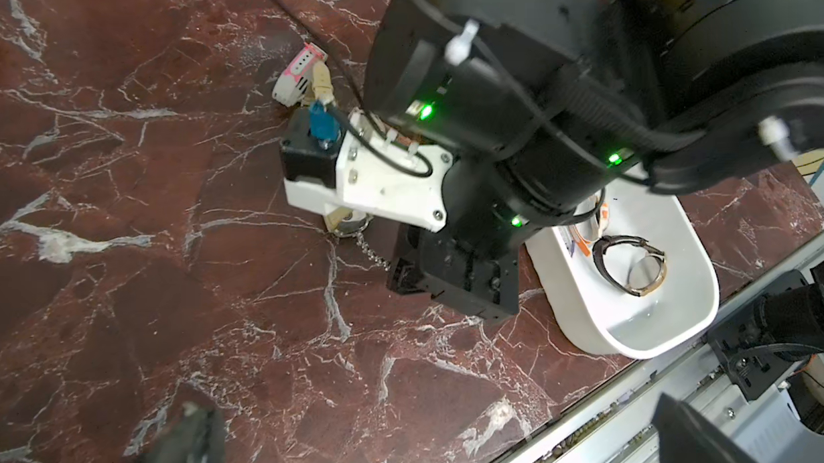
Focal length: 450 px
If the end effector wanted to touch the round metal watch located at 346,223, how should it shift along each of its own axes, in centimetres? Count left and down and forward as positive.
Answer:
[7.8, 12.6, 26.1]
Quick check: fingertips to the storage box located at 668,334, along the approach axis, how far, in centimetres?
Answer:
23.4
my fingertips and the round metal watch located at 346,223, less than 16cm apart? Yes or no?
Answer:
No
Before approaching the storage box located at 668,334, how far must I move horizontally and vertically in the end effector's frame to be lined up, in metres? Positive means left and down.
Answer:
[-0.208, 0.220]
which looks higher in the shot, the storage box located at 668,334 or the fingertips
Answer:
The storage box located at 668,334
